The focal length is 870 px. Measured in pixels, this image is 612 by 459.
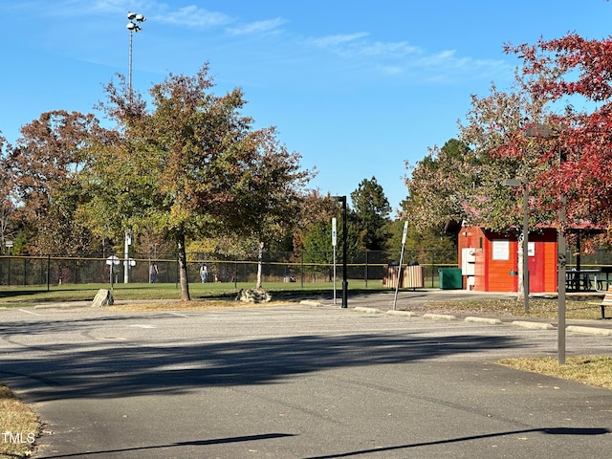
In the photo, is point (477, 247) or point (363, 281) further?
point (363, 281)

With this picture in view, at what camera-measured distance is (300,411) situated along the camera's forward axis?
976 cm

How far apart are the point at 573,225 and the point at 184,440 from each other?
11.0 metres

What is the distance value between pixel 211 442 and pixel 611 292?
1684cm

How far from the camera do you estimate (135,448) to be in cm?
782

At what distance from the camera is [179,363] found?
14.3m

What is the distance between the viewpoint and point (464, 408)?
9.95 metres

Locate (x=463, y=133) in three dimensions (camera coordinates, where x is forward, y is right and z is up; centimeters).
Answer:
(3020, 547, 334)

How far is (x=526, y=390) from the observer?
11.4 metres

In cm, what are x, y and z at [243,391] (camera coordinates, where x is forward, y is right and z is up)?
(1130, -82, -211)

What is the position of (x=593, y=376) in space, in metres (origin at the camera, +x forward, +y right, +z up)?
(12.48, 4.13, -2.11)

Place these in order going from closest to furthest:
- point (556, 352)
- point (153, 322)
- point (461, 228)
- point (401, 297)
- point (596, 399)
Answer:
point (596, 399) → point (556, 352) → point (153, 322) → point (401, 297) → point (461, 228)

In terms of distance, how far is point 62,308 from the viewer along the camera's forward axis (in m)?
31.5

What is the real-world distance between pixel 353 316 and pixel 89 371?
44.0 ft

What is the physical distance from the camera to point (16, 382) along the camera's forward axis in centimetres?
1229

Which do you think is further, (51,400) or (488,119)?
(488,119)

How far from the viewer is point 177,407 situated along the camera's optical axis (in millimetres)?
10000

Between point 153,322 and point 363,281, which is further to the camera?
point 363,281

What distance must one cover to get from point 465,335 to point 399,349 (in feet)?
11.5

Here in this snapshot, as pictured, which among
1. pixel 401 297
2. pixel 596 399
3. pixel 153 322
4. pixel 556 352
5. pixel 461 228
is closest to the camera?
pixel 596 399

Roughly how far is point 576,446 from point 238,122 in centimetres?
2693

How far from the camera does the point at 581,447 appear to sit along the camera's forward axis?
7.92 m

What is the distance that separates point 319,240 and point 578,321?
55.2 metres
